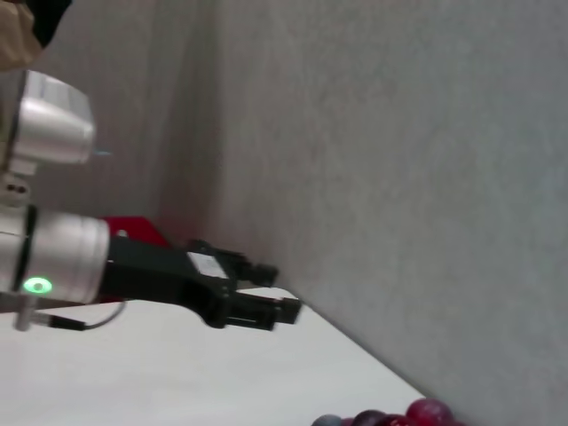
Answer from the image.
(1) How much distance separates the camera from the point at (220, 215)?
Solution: It's roughly 115.9 cm from the lens.
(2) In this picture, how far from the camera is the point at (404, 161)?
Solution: Roughly 69.8 cm from the viewpoint.
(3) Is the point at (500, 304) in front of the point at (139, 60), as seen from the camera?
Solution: yes
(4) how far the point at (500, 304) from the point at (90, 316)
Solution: Estimated: 51.2 cm.
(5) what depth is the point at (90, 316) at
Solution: Roughly 72.0 cm from the viewpoint.
